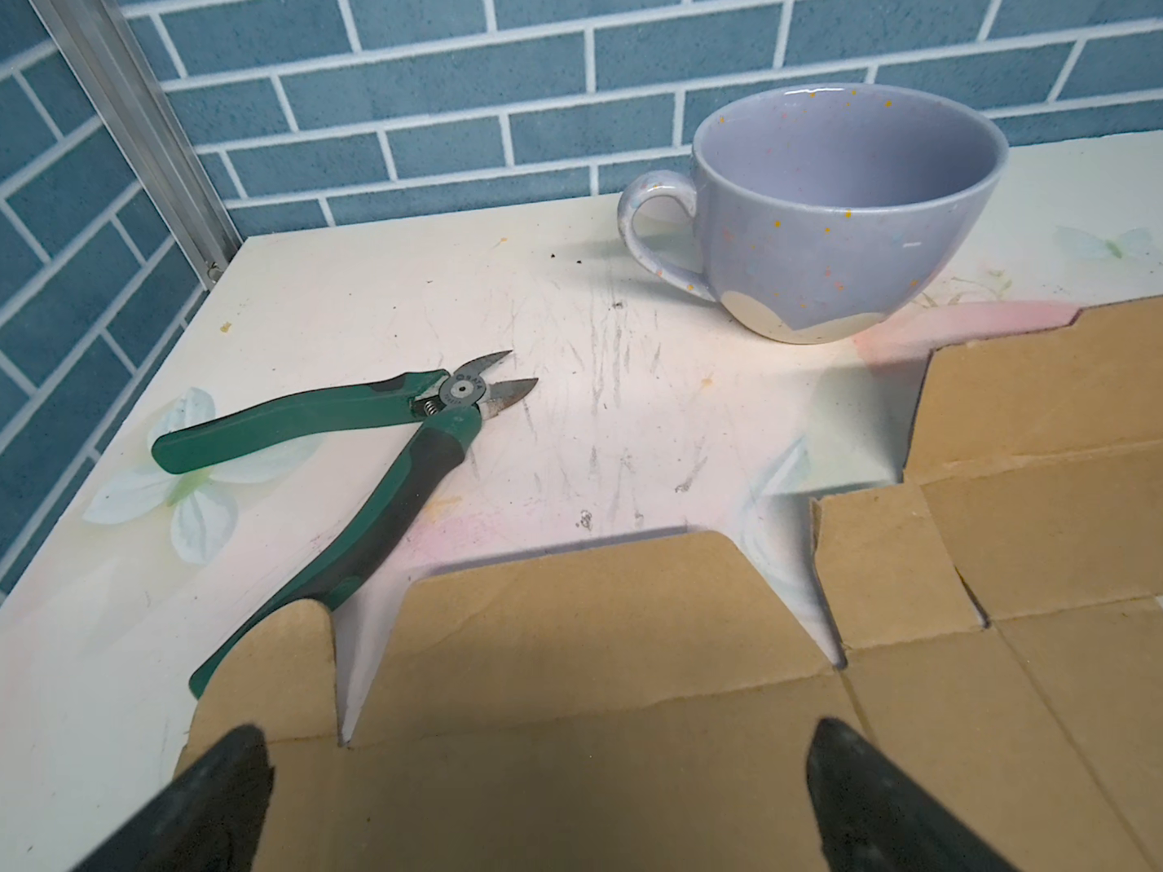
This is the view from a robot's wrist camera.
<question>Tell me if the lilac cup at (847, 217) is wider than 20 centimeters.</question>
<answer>nope</answer>
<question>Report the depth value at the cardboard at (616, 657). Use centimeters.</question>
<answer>18.2 centimeters</answer>
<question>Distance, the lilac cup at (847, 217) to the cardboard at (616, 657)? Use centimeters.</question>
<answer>16.8 centimeters</answer>
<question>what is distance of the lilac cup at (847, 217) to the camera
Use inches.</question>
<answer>7.9 inches</answer>
